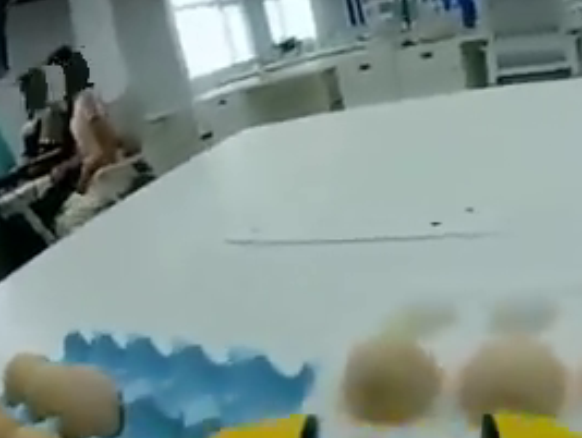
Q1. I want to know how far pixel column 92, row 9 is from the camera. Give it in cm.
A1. That's 384.0 cm.

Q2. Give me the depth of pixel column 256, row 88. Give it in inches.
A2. Somewhere near 128.3 in.

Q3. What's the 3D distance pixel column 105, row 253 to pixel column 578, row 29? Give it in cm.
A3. ~240.9 cm

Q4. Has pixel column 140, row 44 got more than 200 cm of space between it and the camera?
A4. Yes.

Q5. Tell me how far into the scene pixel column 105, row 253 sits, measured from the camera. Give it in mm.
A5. It's about 609 mm away.

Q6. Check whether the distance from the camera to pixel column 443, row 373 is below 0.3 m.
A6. Yes.

